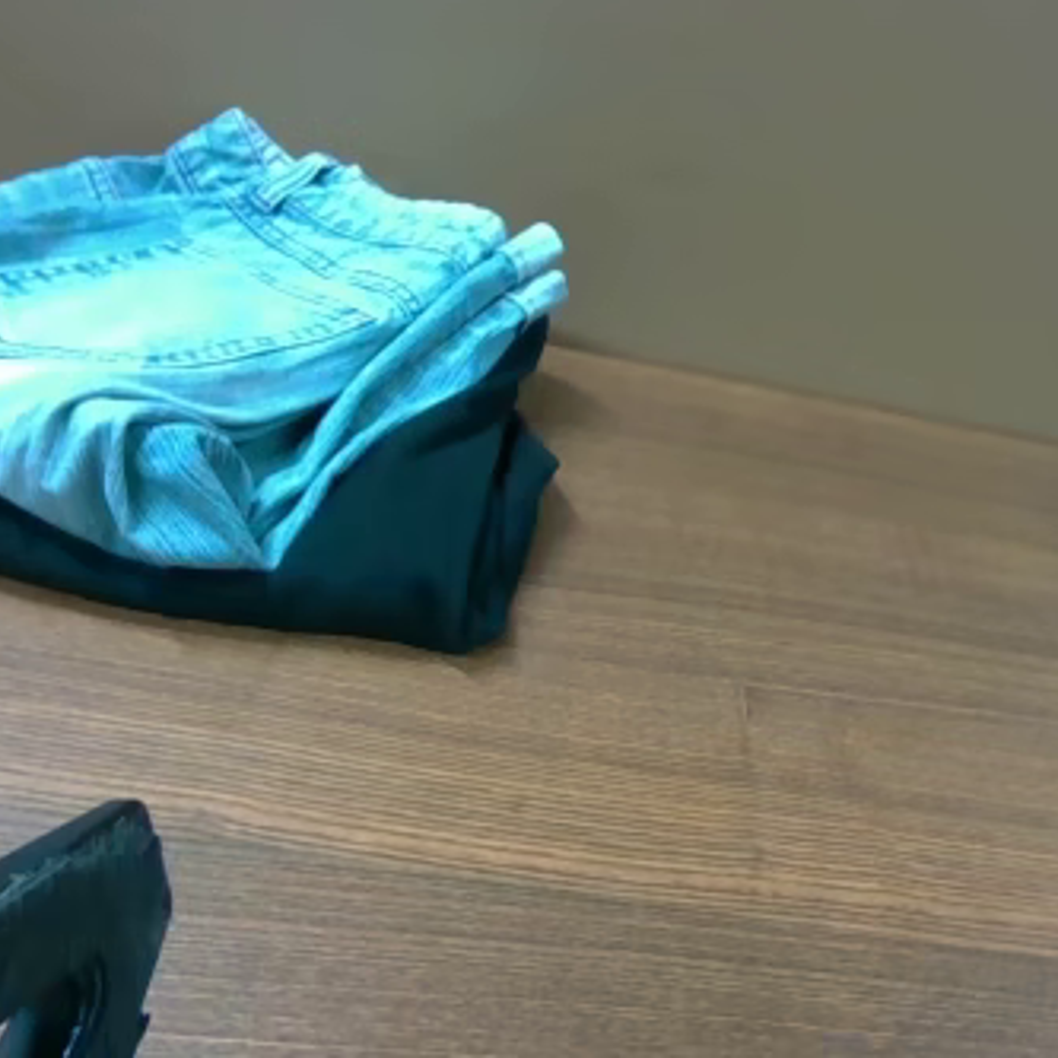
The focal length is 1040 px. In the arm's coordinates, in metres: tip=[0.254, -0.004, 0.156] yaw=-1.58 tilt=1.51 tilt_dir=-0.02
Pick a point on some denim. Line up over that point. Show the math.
Denim: pixel (144, 328)
Where the gripper would land: below the image
Error right in the image ≈ -0.182 m
Error up in the image ≈ 0.302 m
Image right, in the arm's axes = (cos(yaw), sin(yaw)) = (cos(-1.58), sin(-1.58)) = (-0.009, -1.000)
Image up, in the arm's axes = (-sin(yaw), cos(yaw)) = (1.000, -0.009)
Move = error right * image right + error up * image up = -0.182 * (-0.009, -1.000) + 0.302 * (1.000, -0.009) = (0.304, 0.179) m
Target = tip + move = (0.254, -0.004) + (0.304, 0.179) = (0.558, 0.175) m
Length of the move = sqrt(0.304^2 + 0.179^2) = 0.353 m
Lined up already (within 0.02 m)? 0.353 >= 0.02, so no
